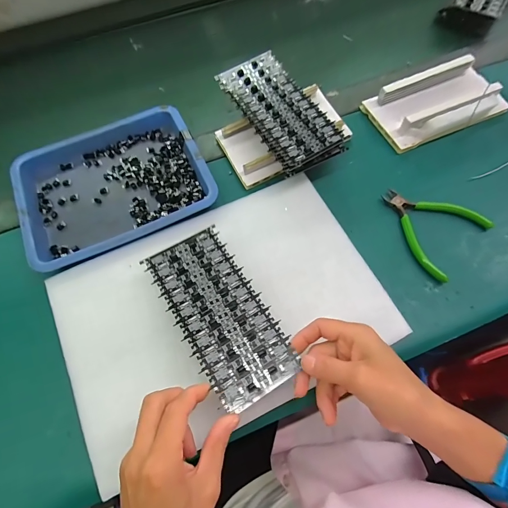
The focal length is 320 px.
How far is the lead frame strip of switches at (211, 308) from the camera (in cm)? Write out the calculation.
Opposite edges: (171, 245), (267, 395)
Actual size ~ 16.0 cm
Size in the image = sqrt((267 - 171)**2 + (395 - 245)**2) = 178 px
Depth = focal length * actual size / size in the image = 320 * 16.0 / 178 = 28.8 cm
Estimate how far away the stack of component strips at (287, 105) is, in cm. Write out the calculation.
Opposite edges: (244, 62), (320, 162)
Actual size ~ 15.1 cm
Size in the image = sqrt((320 - 244)**2 + (162 - 62)**2) = 126 px
Depth = focal length * actual size / size in the image = 320 * 15.1 / 126 = 38.3 cm
